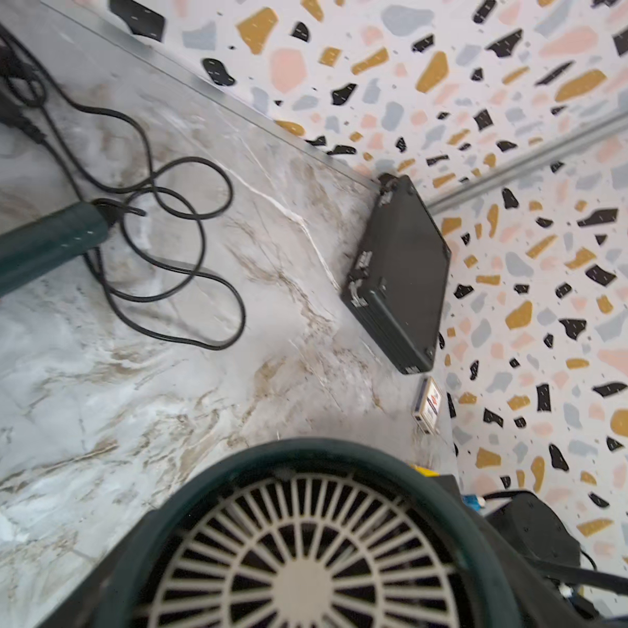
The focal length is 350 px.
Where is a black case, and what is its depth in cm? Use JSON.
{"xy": [395, 284], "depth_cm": 56.3}
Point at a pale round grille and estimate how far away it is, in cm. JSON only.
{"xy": [307, 552], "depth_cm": 7.0}
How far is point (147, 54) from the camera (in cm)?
39.8
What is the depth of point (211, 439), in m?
0.362
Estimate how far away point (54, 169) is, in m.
0.301
